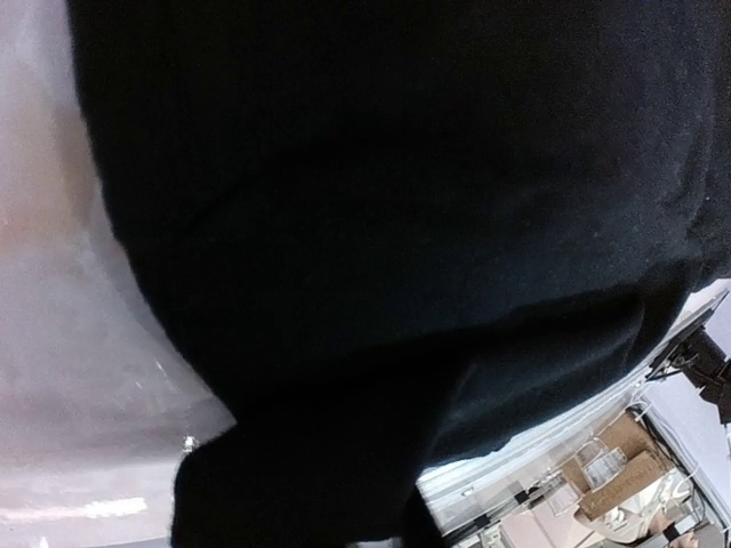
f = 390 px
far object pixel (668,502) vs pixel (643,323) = pixel (668,502)
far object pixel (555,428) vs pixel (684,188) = pixel (555,428)
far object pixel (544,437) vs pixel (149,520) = pixel (544,437)
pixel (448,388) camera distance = 8.7 cm
